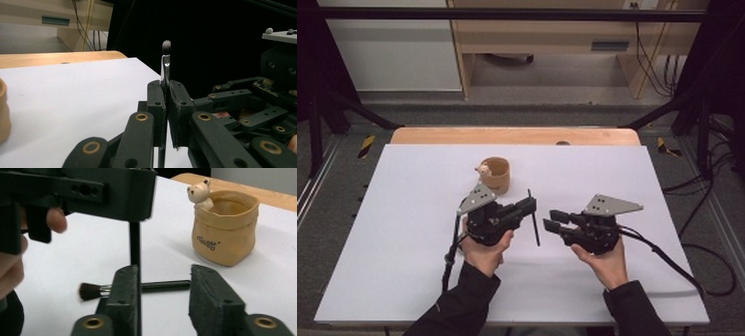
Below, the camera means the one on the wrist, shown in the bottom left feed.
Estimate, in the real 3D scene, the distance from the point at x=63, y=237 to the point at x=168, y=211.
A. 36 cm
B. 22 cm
B. 22 cm
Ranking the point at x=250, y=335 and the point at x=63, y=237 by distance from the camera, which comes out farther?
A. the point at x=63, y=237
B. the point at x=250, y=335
A. the point at x=63, y=237
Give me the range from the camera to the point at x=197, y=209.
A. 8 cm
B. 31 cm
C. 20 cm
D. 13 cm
B. 31 cm
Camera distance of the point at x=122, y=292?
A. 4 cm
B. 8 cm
B. 8 cm
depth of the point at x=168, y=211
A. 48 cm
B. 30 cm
A. 48 cm
